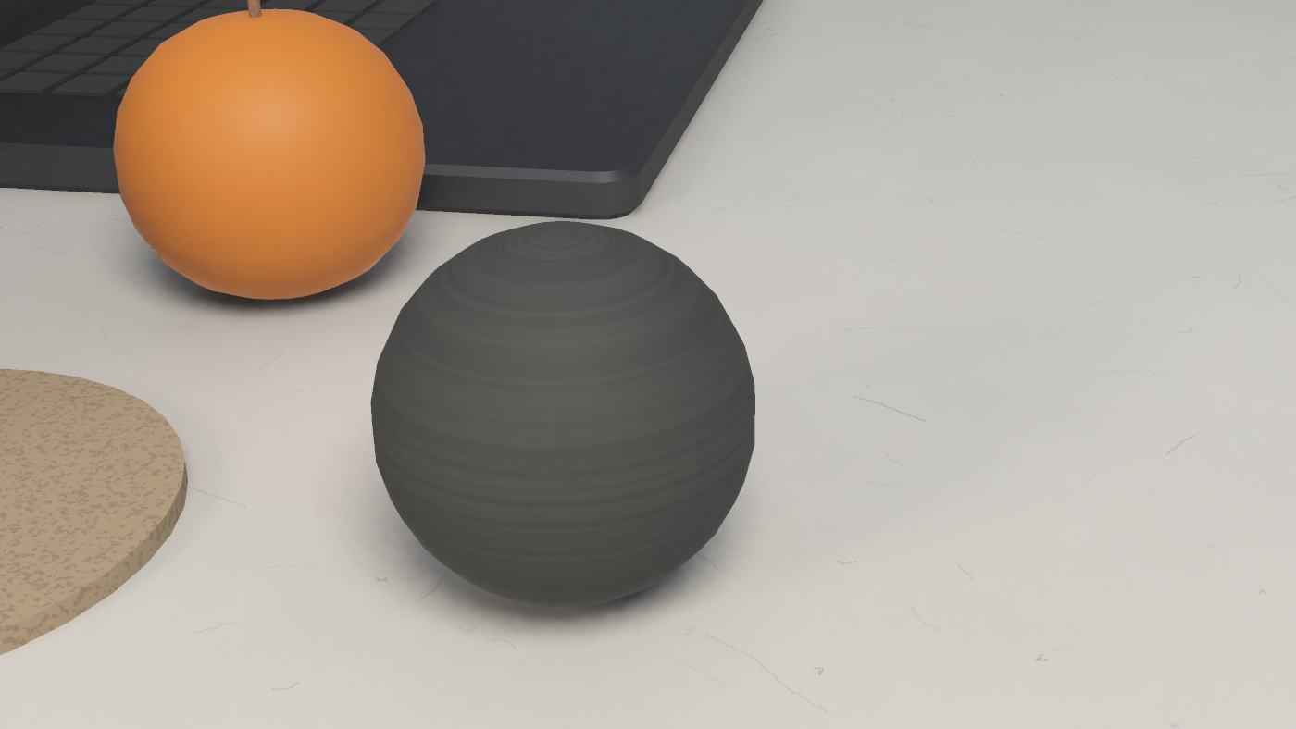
### What distance separates the ball at 564,413 from the camera? Answer in centimeters.
22.7

### What distance is the surface at 495,565 from the camera at? Answer in centimeters.
23.8

### Does the camera see the surface at 337,92 from a shorter distance than the surface at 135,483? Return a boolean.
false

### Depth reading at the surface at 538,196? Answer in centimeters.
40.6

### Compared to the surface at 421,298, how much farther from the lens is the surface at 327,73? Answer in centimeters.
9.7

### I want to know how far the surface at 340,670 is from the camera. Answer in centimeters.
24.7

### How long would a straight line from the ball at 564,413 to the surface at 337,92 be? Answer in centimeters.
13.7

